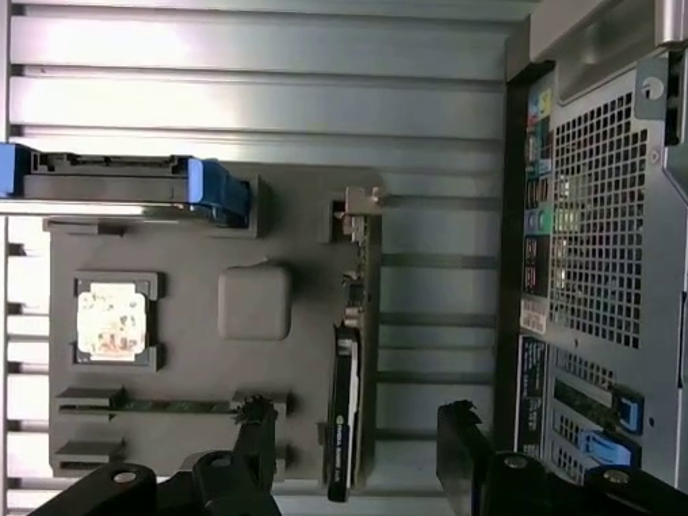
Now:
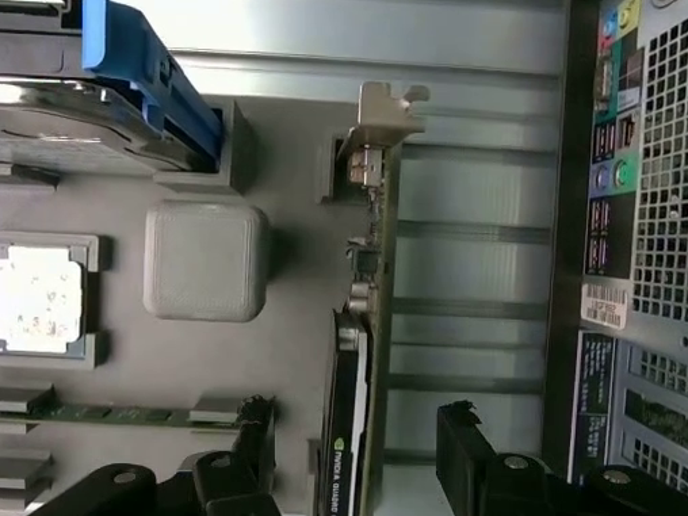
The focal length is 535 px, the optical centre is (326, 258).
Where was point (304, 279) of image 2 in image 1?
[311, 301]
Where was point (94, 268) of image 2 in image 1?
[154, 297]
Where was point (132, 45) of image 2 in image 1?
[214, 184]
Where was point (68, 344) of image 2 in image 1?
[136, 355]
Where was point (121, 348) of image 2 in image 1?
[174, 357]
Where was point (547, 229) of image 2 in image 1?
[495, 258]
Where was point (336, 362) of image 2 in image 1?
[336, 363]
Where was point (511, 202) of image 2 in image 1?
[467, 237]
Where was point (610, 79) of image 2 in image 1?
[534, 149]
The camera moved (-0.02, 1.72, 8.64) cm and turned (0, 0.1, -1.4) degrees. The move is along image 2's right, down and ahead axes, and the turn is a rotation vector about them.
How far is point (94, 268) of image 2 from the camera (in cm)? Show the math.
Same point in image 1: (154, 297)
Lens distortion: small
Corrected for the turn = (154, 297) rotated by (0, -0.1, 1.4) degrees = (152, 293)
Parallax in x = 152 - 94 = 58 px
Pixels from centre = 152 - 326 = -174 px
Depth = (focal length · move right - pixels from centre · move ahead) / parallax = (535 · (-0.02) - (-174) · 8.64) / 58 = (-10.7 - (-1503.36)) / 58 = 1492.66 / 58 = 25.7 cm
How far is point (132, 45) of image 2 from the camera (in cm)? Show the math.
Same point in image 1: (214, 184)
Lens distortion: small
Corrected for the turn = (214, 184) rotated by (0, -0.1, 1.4) degrees = (215, 181)
Parallax in y = 181 - 45 = 136 px
Pixels from centre = 181 - 258 = -77 px
Depth = (focal length · move down - pixels from centre · move ahead) / parallax = (535 · 1.72 - (-77) · 8.64) / 136 = (920.2 - (-665.28)) / 136 = 1585.48 / 136 = 11.7 cm
